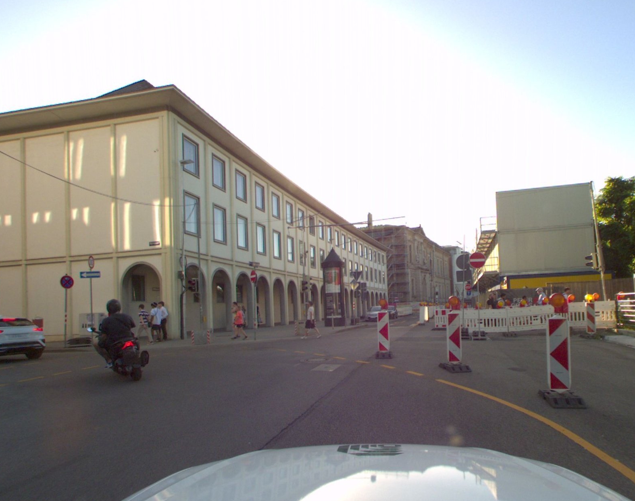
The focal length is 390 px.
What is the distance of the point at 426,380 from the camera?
6.73m

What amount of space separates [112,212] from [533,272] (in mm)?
24915

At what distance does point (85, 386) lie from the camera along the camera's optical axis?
804 cm

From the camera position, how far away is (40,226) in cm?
2246

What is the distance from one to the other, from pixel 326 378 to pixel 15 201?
2288 cm

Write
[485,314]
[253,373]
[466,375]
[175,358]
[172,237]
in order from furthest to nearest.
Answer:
1. [172,237]
2. [485,314]
3. [175,358]
4. [253,373]
5. [466,375]

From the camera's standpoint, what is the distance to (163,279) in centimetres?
1962

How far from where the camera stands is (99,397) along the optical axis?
698cm

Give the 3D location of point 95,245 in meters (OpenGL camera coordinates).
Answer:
(-10.90, 0.12, -21.26)

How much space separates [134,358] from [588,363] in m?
9.34

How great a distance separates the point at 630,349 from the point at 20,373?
15.7 meters

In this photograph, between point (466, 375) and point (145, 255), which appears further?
point (145, 255)

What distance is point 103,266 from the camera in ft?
68.9

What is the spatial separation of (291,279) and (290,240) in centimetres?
354

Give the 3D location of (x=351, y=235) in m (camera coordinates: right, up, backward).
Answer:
(4.78, 1.80, -52.01)

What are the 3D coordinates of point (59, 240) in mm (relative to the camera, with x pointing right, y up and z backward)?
(-12947, 353, -21961)

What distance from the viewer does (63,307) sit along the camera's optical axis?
21.4 m

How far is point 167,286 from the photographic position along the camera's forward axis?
770 inches

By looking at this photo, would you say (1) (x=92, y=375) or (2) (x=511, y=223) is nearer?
(1) (x=92, y=375)

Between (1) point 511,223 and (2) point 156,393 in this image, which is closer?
(2) point 156,393

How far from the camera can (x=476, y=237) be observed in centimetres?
3322

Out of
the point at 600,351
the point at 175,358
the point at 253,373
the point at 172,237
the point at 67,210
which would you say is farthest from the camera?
the point at 67,210

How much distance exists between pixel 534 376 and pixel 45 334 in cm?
1474
